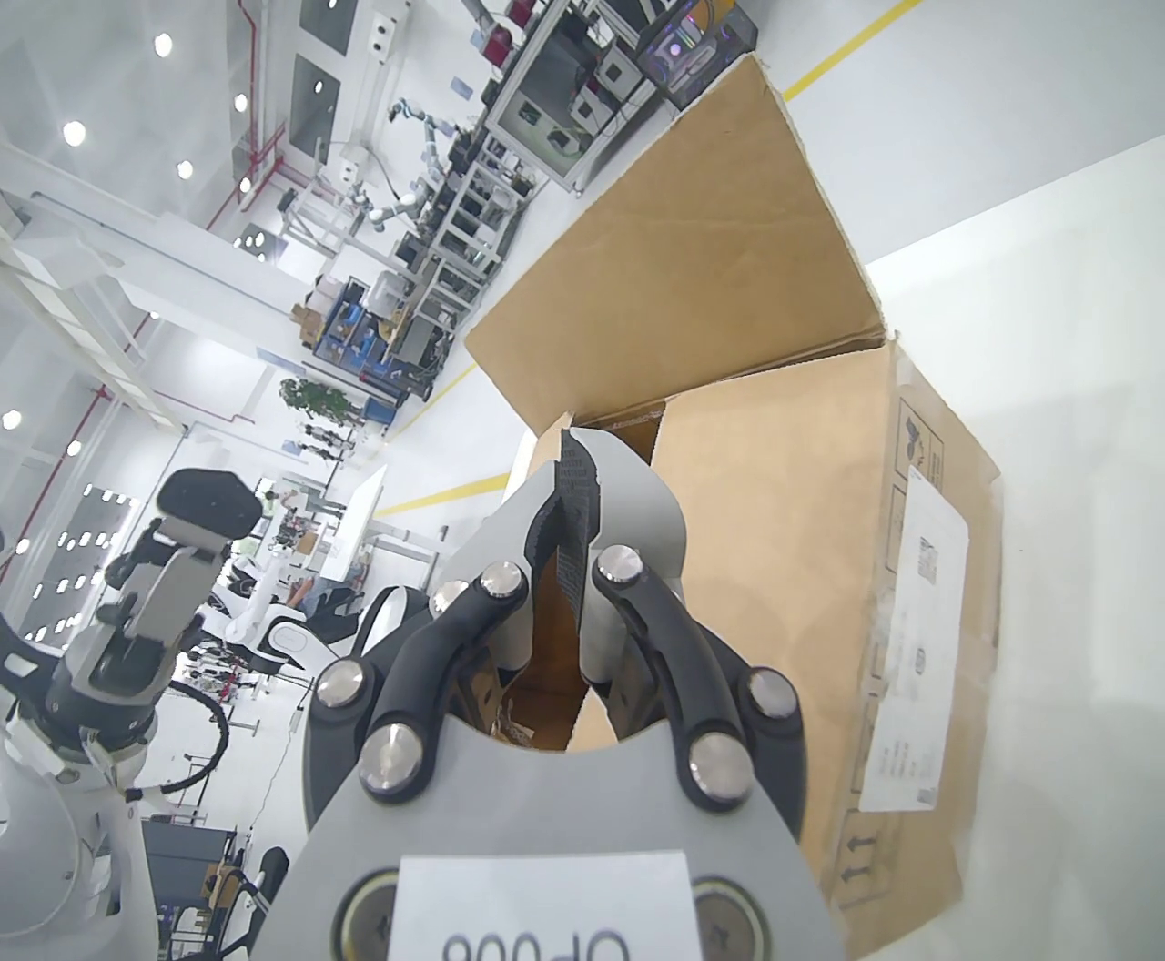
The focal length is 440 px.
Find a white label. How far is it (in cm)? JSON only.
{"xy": [904, 769], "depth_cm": 15.1}
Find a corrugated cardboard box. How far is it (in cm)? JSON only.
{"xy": [714, 265], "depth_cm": 19.9}
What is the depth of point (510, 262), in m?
4.33
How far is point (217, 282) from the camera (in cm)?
527.8
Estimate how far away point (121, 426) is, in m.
5.86
